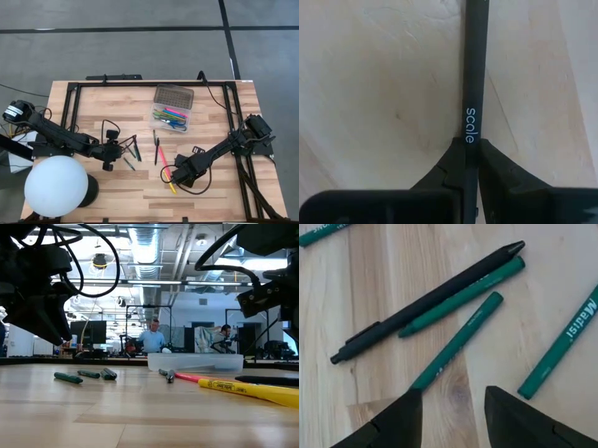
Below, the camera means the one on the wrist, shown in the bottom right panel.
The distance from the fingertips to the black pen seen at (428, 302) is 8.4 centimetres.
